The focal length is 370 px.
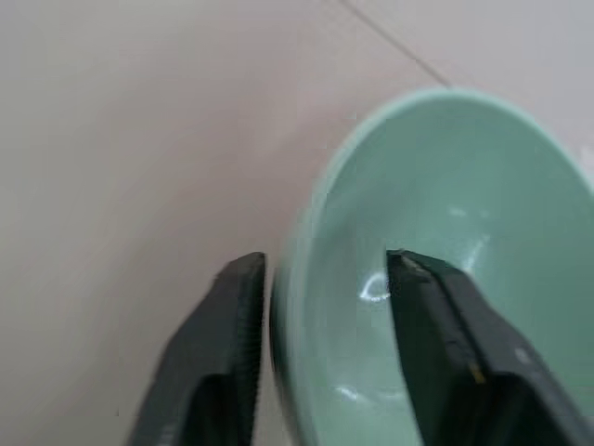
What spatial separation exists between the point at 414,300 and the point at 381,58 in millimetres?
153

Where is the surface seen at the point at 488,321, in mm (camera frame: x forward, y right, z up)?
(62, 34, -17)

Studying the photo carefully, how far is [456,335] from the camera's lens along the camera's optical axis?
6.3 centimetres

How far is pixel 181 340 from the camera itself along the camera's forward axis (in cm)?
6.3

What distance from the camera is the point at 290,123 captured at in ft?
0.509

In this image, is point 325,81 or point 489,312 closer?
point 489,312

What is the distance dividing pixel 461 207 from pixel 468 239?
13 mm

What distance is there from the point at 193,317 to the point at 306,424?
0.031 metres

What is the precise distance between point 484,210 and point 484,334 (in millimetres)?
86

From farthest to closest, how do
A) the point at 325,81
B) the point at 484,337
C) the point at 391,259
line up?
the point at 325,81 > the point at 391,259 > the point at 484,337

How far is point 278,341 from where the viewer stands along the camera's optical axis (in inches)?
2.98

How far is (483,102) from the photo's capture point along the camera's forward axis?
0.340 feet

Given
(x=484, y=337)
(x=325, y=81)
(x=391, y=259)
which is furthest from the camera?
(x=325, y=81)

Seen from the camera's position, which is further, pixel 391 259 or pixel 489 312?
pixel 391 259

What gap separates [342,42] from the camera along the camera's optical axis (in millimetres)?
179

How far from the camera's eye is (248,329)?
69mm

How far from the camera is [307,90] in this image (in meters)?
0.164

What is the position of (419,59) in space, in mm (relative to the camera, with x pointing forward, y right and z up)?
(199, 70, 89)

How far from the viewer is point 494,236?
0.137m

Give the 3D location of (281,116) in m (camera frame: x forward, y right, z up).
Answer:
(0.155, -0.004, 0.045)

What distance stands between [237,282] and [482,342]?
46 mm

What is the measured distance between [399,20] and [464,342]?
0.192 metres
